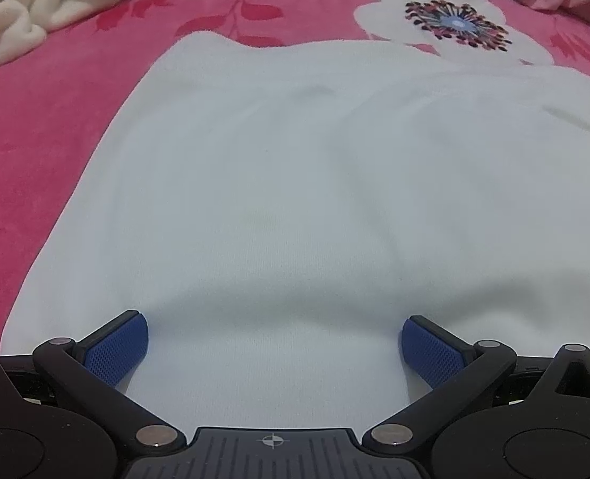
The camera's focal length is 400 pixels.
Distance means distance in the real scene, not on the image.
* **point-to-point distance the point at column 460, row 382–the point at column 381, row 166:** 13.5 cm
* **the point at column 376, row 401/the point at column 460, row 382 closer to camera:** the point at column 460, row 382
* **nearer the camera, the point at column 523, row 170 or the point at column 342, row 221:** the point at column 342, row 221
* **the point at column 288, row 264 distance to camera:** 15.7 cm
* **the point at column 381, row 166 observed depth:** 19.7 cm
